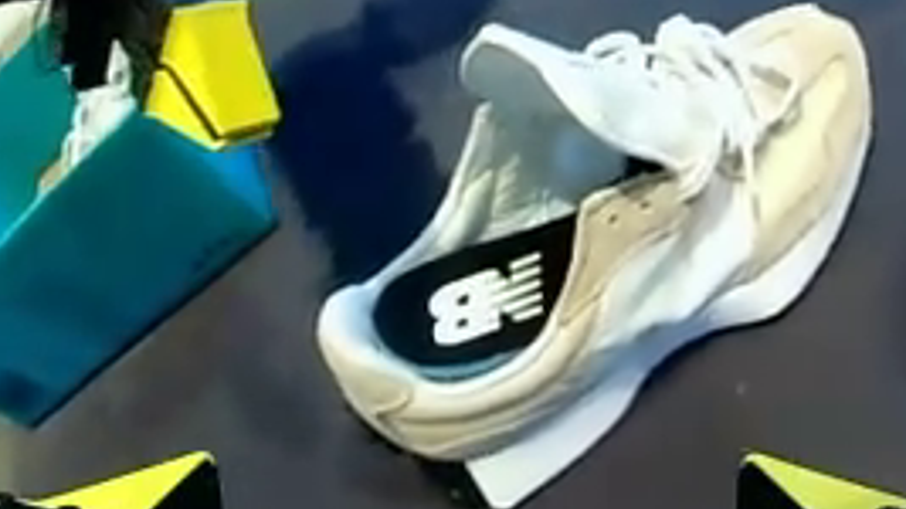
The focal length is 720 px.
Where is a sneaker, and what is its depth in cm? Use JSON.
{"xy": [609, 232], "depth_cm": 24.2}
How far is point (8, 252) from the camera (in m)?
0.401
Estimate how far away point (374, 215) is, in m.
0.454
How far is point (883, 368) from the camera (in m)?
0.265
